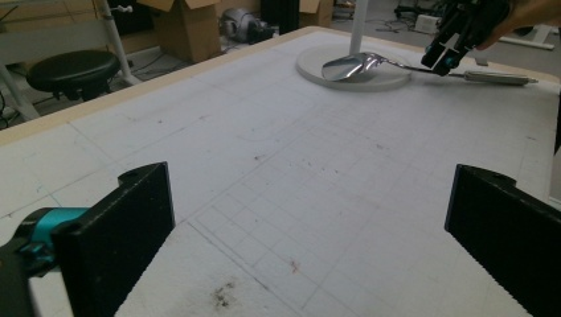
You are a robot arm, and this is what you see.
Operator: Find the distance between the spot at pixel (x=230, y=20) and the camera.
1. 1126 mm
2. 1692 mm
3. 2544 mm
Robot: 3.
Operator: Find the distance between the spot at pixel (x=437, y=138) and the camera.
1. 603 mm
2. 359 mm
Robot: 2.
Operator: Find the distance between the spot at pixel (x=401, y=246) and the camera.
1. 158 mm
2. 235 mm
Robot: 2.
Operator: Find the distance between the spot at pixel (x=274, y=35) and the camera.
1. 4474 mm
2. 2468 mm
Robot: 2.
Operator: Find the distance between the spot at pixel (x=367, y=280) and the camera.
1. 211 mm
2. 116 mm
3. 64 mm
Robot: 1.
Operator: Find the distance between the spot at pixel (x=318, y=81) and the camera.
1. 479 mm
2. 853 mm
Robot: 1.
